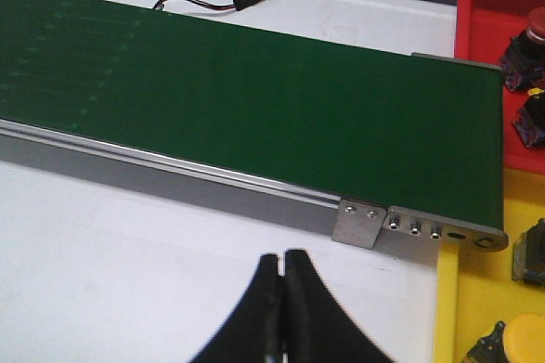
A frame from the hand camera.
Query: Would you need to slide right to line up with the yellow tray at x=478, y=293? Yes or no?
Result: Yes.
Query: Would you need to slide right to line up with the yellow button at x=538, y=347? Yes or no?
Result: Yes.
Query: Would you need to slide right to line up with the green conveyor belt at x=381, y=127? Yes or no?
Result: Yes.
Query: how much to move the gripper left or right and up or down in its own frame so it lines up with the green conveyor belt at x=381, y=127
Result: Right 7.3 centimetres; down 2.7 centimetres.
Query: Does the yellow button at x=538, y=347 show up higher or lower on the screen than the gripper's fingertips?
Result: Lower.
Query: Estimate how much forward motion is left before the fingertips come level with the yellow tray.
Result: 19.6 centimetres.
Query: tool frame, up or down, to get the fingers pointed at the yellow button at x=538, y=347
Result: Down.
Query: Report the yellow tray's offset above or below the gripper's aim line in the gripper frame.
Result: Down 14.5 centimetres.
